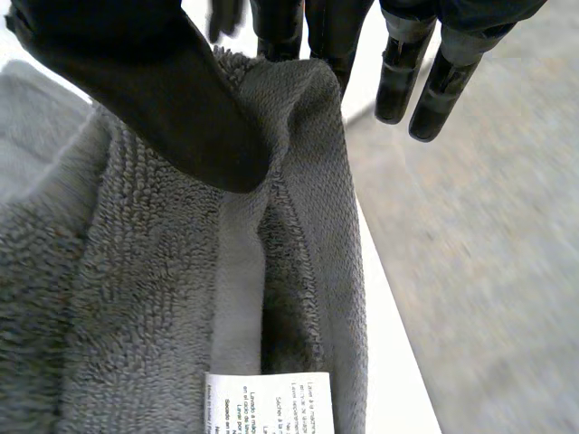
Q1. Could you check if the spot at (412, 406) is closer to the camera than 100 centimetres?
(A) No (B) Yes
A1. (B)

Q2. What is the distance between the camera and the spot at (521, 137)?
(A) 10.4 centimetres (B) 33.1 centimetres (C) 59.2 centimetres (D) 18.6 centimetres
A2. (C)

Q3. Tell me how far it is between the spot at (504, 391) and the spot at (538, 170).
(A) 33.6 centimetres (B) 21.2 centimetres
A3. (A)

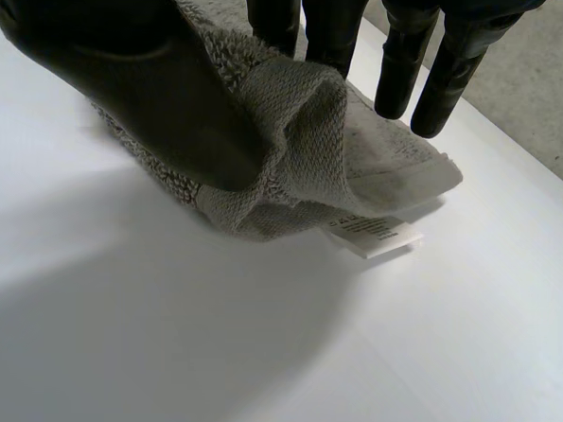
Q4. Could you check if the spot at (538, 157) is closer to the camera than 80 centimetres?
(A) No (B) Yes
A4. (B)

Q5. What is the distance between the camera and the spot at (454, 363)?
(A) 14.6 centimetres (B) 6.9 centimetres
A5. (A)

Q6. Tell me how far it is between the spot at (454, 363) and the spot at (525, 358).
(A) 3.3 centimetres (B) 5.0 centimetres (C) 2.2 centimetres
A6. (B)

